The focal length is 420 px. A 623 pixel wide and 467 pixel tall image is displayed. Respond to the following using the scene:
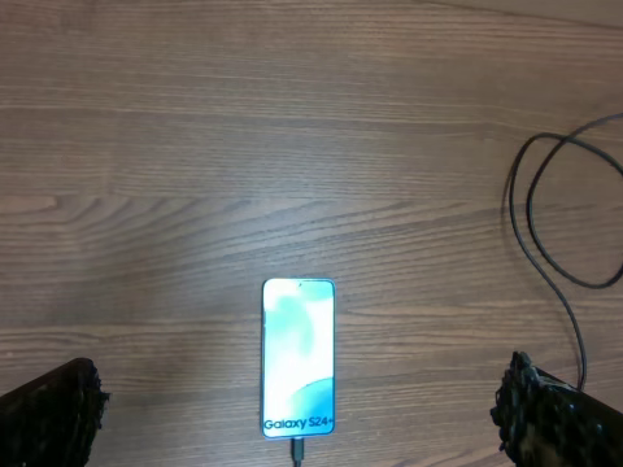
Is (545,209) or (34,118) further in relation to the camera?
(545,209)

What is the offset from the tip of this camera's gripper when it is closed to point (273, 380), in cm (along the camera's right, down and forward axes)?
(-3.7, 11.4, 32.9)

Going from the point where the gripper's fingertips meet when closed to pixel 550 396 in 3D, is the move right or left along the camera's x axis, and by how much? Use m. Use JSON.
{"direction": "right", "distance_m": 0.048}

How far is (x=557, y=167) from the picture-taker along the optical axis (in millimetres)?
549

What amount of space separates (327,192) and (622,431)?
0.41 metres

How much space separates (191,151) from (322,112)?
0.15 meters

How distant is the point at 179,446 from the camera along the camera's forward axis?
40.2 cm

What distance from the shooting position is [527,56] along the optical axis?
55.9 cm

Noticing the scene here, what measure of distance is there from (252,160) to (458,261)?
265 mm

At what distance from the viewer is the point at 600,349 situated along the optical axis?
20.97 inches

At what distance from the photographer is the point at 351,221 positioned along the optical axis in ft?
1.54

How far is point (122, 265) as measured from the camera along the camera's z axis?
408 millimetres

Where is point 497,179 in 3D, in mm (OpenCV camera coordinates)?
(231, -67, 524)

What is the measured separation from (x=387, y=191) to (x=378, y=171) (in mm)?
25

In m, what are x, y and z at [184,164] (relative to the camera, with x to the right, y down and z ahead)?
(-0.131, -0.072, 0.434)

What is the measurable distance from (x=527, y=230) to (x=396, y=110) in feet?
0.73

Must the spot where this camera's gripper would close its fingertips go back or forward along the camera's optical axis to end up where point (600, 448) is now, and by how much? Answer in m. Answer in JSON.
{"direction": "back", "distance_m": 0.028}

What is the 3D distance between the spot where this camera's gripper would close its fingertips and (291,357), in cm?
34.8

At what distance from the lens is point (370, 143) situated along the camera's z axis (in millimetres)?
488

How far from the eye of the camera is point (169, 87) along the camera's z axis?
439 millimetres

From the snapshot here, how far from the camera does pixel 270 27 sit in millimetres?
475

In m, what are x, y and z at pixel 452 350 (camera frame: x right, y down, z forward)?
(0.161, 0.134, 0.483)

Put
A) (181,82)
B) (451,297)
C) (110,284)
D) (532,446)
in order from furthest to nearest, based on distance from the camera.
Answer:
(451,297)
(181,82)
(110,284)
(532,446)

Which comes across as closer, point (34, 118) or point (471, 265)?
point (34, 118)

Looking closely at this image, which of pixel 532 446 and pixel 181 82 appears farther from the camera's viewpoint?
pixel 181 82

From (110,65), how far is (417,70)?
0.35 metres

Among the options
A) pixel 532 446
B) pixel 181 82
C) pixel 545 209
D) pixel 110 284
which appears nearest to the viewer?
pixel 532 446
